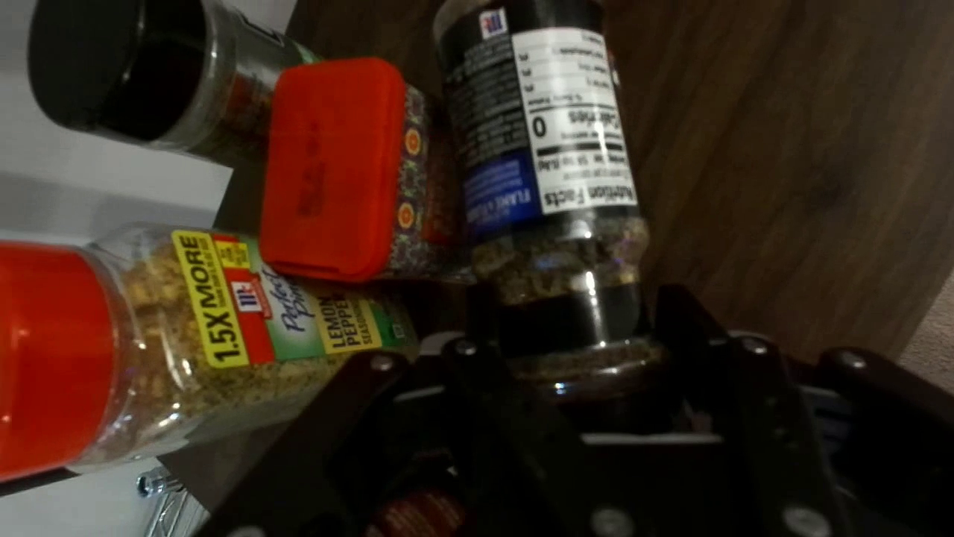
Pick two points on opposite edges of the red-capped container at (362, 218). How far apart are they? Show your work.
Real size: about 6.4 cm
Opposite edges: (357, 59), (364, 280)
Size in the image = sqrt((364 - 357)^2 + (280 - 59)^2) = 221 px
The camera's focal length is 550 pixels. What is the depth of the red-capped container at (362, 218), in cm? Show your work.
Depth = focal length * real size / size in the image = 550 * 6.4 / 221 = 15.9 cm
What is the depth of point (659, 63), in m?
0.200
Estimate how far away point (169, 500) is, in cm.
46.5
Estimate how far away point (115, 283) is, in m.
0.136
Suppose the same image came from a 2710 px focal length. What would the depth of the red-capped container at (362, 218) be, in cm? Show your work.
Depth = focal length * real size / size in the image = 2710 * 6.4 / 221 = 78.5 cm
